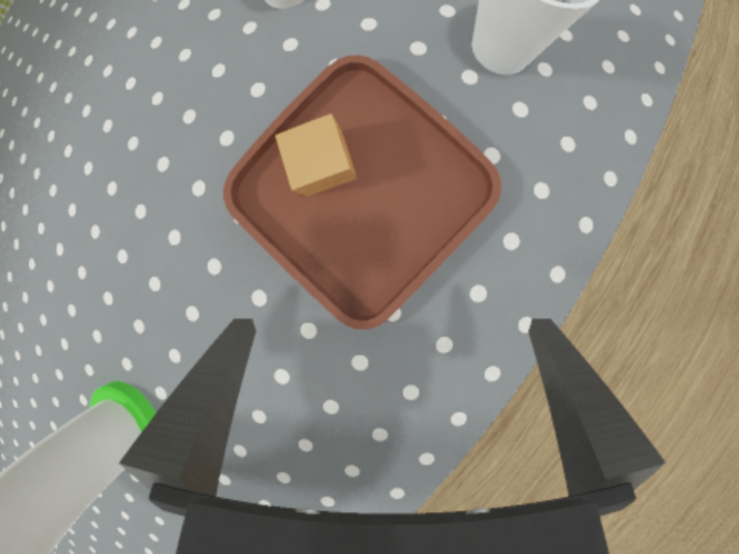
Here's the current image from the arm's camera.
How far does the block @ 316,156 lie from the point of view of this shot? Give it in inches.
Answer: 8.7 inches
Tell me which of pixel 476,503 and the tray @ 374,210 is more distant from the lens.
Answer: pixel 476,503
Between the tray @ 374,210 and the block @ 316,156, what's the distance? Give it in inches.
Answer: 2.4 inches
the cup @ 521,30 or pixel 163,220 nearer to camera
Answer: the cup @ 521,30
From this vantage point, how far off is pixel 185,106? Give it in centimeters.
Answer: 26.7 centimeters
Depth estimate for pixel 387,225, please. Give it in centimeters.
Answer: 26.0 centimeters
